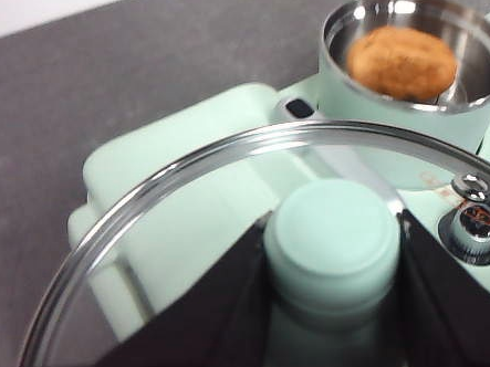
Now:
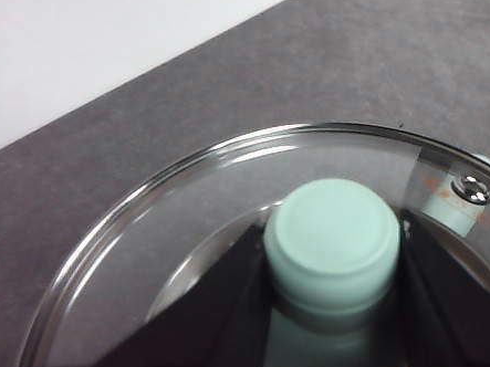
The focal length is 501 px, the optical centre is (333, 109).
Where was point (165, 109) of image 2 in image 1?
out of view
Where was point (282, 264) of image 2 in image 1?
moved
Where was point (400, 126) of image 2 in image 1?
[477, 10]
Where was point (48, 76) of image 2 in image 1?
out of view
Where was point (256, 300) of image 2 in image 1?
on the gripper
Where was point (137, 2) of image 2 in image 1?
out of view
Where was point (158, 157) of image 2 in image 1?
out of view
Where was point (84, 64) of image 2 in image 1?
out of view
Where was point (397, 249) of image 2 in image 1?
on the gripper
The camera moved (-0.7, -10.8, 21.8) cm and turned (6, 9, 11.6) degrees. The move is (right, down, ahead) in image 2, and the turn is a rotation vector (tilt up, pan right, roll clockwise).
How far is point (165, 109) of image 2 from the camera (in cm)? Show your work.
Same point in image 1: out of view, so can't triangulate
Estimated depth ≈ 53.5 cm
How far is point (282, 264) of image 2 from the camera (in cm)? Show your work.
Same point in image 1: it moved, so can't triangulate
Estimated depth ≈ 10.4 cm
